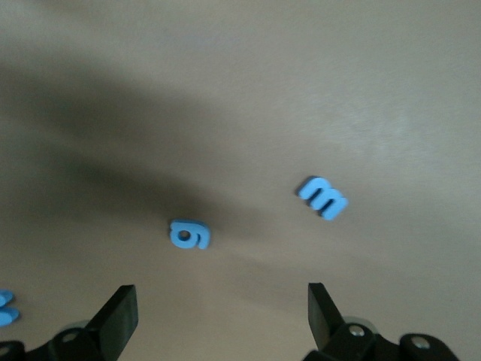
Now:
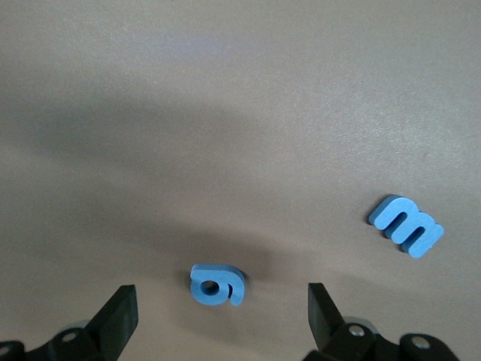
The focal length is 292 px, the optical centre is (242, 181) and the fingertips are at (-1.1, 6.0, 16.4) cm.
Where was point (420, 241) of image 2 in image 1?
[331, 209]
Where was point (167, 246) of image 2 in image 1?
[154, 203]
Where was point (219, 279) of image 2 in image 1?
[191, 230]
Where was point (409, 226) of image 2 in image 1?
[324, 197]
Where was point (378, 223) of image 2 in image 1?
[303, 195]
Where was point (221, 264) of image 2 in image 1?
[193, 220]
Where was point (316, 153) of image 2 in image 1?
[263, 143]
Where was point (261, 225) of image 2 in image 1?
[223, 192]
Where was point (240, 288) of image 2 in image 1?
[206, 237]
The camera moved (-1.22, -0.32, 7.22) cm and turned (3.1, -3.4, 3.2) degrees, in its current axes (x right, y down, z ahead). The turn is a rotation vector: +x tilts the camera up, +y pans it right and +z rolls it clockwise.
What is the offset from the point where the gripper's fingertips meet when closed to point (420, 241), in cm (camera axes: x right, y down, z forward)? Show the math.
In image 1: (331, 209)
Lens distortion: small
Without the rotation = (331, 209) rotated by (-3.1, 3.4, -3.2) degrees = (353, 220)
Parallax in x = 353 - 420 = -67 px
Pixels from centre = 353 - 242 = 111 px
Depth = (focal length * move right - pixels from centre * move ahead) / parallax = (292 * (-1.22) - 111 * 7.22) / (-67) = (-356.24 - 801.42) / (-67) = -1157.66 / (-67) = 17.3 cm
Right of the camera ~ 10.7 cm
Down from the camera ~ 3.6 cm
Offset = (right, down, depth) - fingertips = (10.7, 3.6, 17.3) - (-1.1, 6.0, 16.4) = (11.8, -2.4, 0.9) cm
Is that point where the fingertips would close? no
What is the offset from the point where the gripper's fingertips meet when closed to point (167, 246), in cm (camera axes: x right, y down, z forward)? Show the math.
In image 1: (154, 203)
Lens distortion: small
Without the rotation = (154, 203) rotated by (-3.1, 3.4, -3.2) degrees = (174, 223)
Parallax in y = 223 - 246 = -23 px
Pixels from centre = 223 - 181 = 42 px
Depth = (focal length * move down - pixels from centre * move ahead) / parallax = (292 * (-0.32) - 42 * 7.22) / (-23) = (-93.44 - 303.24) / (-23) = -396.68 / (-23) = 17.2 cm
Right of the camera = (x - centre x) * depth / focal length = (167 - 242) * 17.2 / 292 = -4.4 cm
Down from the camera = (y - centre y) * depth / focal length = (246 - 181) * 17.2 / 292 = 3.8 cm
Offset = (right, down, depth) - fingertips = (-4.4, 3.8, 17.2) - (-1.1, 6.0, 16.4) = (-3.3, -2.2, 0.8) cm
Is that point where the fingertips would close? no
